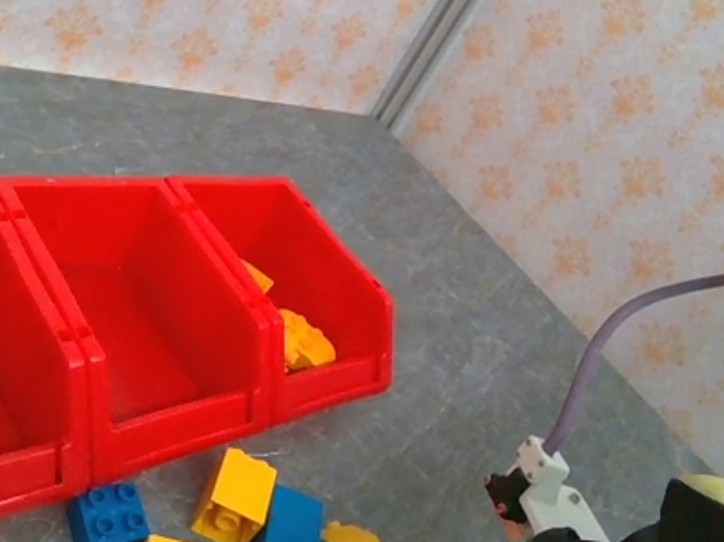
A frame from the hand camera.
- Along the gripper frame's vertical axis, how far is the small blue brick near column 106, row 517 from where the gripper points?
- You'd move 20.0 cm down.
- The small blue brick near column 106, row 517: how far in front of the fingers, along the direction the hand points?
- 18.9 cm along the approach axis.
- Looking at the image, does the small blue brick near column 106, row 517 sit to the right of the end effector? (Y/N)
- N
